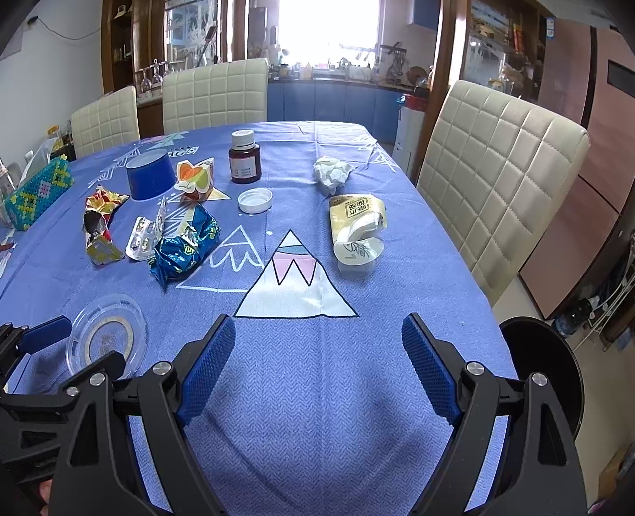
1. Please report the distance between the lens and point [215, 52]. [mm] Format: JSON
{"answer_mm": 1163}
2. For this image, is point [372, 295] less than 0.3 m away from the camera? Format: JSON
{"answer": true}
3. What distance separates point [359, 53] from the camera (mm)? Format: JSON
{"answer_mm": 2502}
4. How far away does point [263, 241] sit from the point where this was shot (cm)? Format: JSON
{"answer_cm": 24}
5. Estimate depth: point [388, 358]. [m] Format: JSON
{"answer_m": 0.16}
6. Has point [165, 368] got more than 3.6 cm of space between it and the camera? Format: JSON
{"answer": true}
